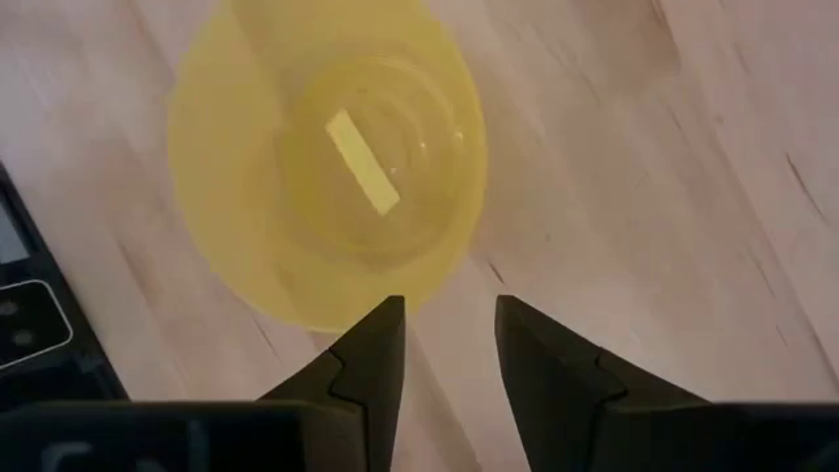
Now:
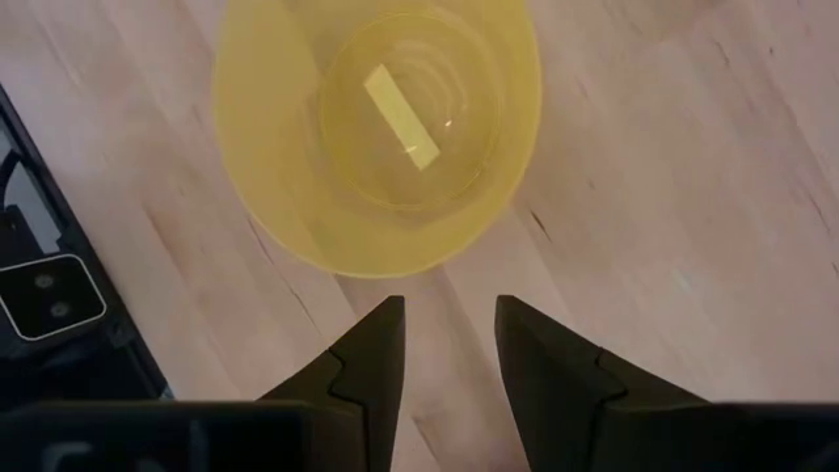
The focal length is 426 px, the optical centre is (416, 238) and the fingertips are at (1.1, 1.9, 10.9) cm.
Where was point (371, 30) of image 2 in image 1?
[332, 75]
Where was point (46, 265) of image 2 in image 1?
[11, 291]
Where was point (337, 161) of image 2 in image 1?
[300, 201]
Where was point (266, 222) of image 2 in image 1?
[223, 271]
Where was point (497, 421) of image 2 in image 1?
[462, 467]
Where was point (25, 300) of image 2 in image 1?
out of view
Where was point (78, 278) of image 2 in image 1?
[43, 305]
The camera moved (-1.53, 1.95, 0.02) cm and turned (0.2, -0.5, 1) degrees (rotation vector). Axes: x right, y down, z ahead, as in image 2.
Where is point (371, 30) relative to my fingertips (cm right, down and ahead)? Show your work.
In image 1: (332, 75)
Lens distortion: small
Corrected for the turn = (332, 75) rotated by (-0.2, 0.5, -1) degrees = (333, 78)
Parallax in y = 78 - 30 = 48 px
Pixels from centre = 78 - 238 = -160 px
Depth = (focal length * move down - pixels from centre * move ahead) / parallax = (426 * 1.95 - (-160) * 0.02) / 48 = (830.7 - (-3.2)) / 48 = 833.9 / 48 = 17.4 cm
Right of the camera = (x - centre x) * depth / focal length = (371 - 416) * 17.4 / 426 = -1.8 cm
Down from the camera = (y - centre y) * depth / focal length = (30 - 238) * 17.4 / 426 = -8.5 cm
From the fingertips = (right, down, depth) - fingertips = (-1.8, -8.5, 17.4) - (1.1, 1.9, 10.9) = (-2.9, -10.4, 6.5) cm
If I closed now, would that point be between the fingertips? no
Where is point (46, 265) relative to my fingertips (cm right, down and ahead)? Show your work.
In image 1: (11, 291)
Lens distortion: small
Corrected for the turn = (11, 291) rotated by (-0.2, 0.5, -1) degrees = (19, 299)
Parallax in y = 299 - 265 = 34 px
Pixels from centre = 299 - 238 = 61 px
Depth = (focal length * move down - pixels from centre * move ahead) / parallax = (426 * 1.95 - 61 * 0.02) / 34 = (830.7 - 1.22) / 34 = 829.48 / 34 = 24.4 cm
Right of the camera ≈ -21.5 cm
Down from the camera ≈ 1.5 cm
From the fingertips = (right, down, depth) - fingertips = (-21.5, 1.5, 24.4) - (1.1, 1.9, 10.9) = (-22.6, -0.4, 13.5) cm
If I closed now, would that point be between the fingertips? no
